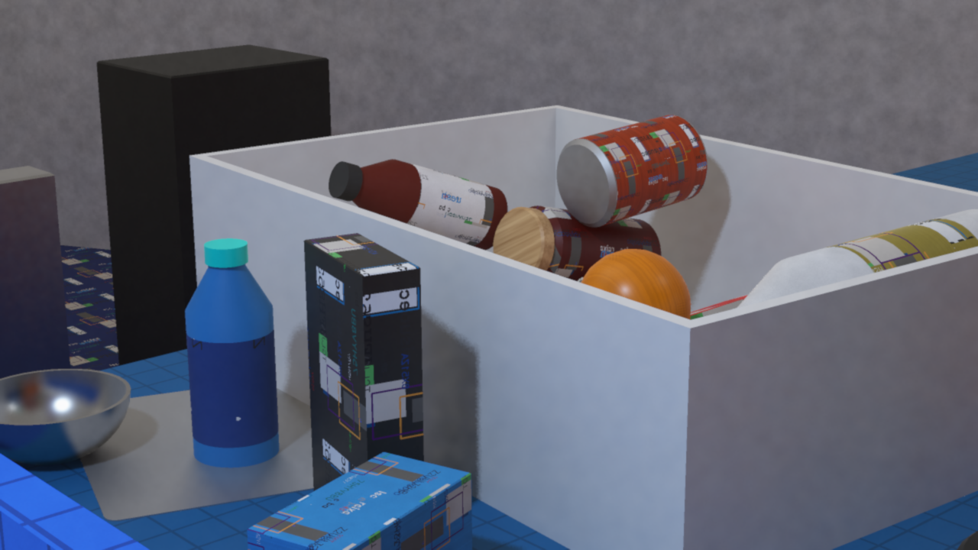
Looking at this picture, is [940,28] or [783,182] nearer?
[783,182]

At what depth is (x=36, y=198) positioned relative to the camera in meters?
2.57

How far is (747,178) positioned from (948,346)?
14.48 inches

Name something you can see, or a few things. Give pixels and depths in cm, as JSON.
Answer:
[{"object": "can", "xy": [631, 169], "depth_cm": 124.9}]

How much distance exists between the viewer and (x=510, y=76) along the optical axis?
440.4cm

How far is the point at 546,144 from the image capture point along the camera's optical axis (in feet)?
5.01

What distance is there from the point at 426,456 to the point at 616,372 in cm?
22.8

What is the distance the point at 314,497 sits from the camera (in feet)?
2.87

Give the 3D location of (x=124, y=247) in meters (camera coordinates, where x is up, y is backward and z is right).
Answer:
(0.059, -3.404, -0.798)

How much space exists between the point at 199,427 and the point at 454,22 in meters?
3.42

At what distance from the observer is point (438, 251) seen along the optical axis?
3.383 ft

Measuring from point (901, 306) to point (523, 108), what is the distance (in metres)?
3.50

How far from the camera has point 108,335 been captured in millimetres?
4156

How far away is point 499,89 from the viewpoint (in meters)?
4.42

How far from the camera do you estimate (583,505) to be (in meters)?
0.95

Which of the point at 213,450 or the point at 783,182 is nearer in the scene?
the point at 213,450

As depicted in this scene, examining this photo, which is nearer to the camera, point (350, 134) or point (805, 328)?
point (805, 328)

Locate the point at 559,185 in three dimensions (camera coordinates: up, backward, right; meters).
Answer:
(0.075, -1.292, 0.059)
